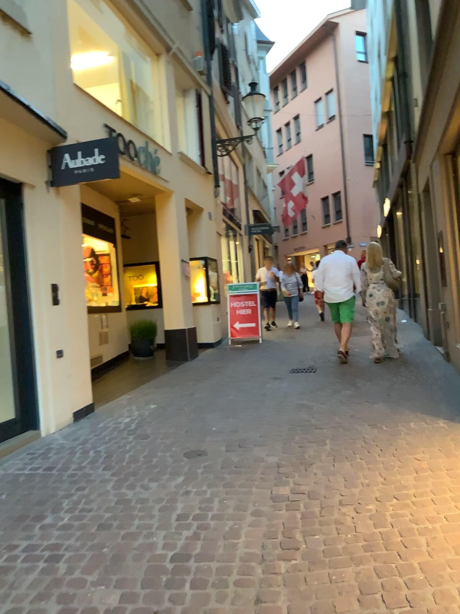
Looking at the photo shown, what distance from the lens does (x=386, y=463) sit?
3.38 meters

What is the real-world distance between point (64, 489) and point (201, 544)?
1.21m

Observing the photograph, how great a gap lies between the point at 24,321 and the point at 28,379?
516 millimetres

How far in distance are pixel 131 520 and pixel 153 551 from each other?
0.38m

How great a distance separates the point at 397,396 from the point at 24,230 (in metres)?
3.83

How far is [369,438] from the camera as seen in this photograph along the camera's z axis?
3869mm

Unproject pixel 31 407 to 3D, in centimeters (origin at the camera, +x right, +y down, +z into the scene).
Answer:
(-177, 96, 457)

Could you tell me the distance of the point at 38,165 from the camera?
16.1ft

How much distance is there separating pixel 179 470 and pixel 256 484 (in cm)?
61

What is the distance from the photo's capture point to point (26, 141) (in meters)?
4.68

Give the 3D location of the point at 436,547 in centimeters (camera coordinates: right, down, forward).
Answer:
(95, 113, 235)

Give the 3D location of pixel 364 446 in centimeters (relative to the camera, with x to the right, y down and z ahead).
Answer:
(98, 106, 373)

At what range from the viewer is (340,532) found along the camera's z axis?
8.51 feet

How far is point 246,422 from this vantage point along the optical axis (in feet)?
15.1

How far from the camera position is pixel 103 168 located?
4844mm

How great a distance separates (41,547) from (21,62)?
12.7ft

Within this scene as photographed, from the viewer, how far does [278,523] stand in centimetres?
277

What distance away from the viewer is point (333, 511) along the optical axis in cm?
282
